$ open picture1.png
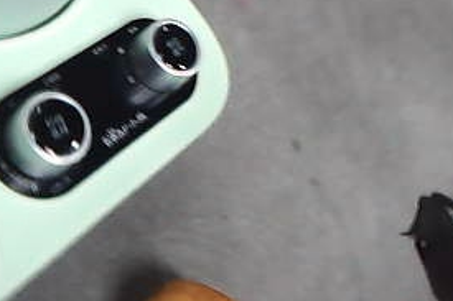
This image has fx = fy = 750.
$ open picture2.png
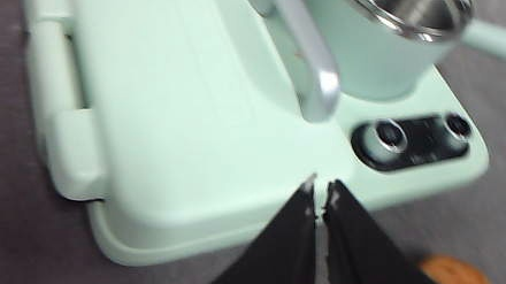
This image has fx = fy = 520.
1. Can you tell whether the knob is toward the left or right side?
right
